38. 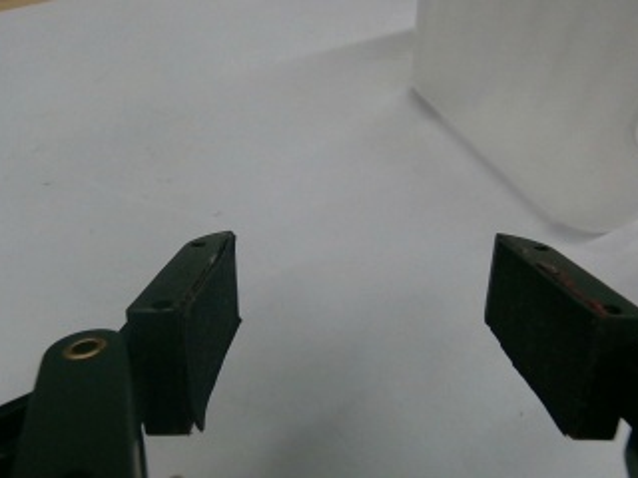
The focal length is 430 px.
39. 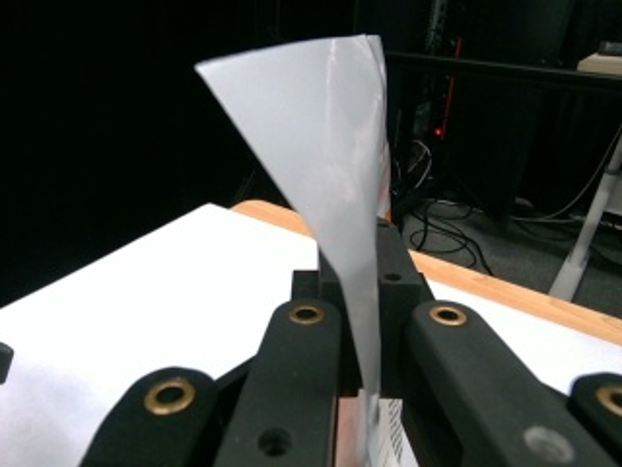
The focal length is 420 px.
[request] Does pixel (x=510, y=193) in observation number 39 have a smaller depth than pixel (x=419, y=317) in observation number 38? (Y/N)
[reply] N
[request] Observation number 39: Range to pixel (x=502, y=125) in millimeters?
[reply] 1490 mm
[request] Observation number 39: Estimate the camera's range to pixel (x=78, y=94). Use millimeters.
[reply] 987 mm
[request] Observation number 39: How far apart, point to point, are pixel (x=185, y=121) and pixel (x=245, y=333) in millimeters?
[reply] 1055 mm
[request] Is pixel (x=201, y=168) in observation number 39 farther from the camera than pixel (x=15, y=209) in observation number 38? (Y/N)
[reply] Y
